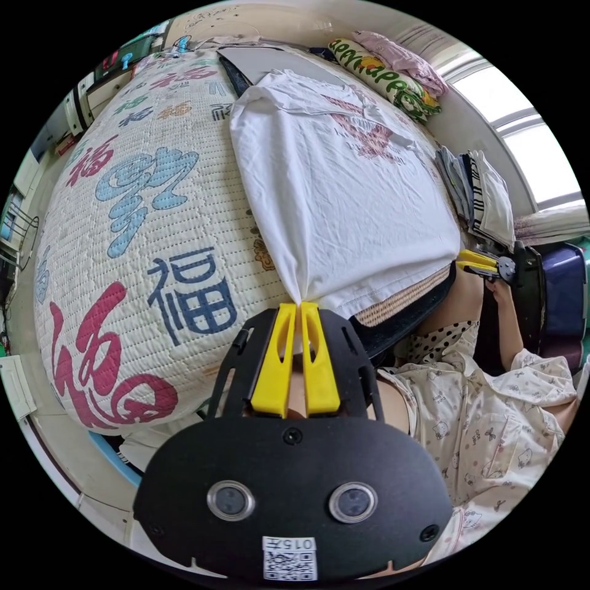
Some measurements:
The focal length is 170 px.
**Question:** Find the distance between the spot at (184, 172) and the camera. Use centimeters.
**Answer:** 18.6cm

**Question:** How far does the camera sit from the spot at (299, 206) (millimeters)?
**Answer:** 221mm

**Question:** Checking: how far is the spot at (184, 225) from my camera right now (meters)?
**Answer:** 0.182m

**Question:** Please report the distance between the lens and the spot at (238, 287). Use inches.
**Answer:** 7.7in

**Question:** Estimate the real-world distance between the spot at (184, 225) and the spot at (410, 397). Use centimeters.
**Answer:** 59.6cm

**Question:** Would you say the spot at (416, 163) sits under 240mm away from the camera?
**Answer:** no

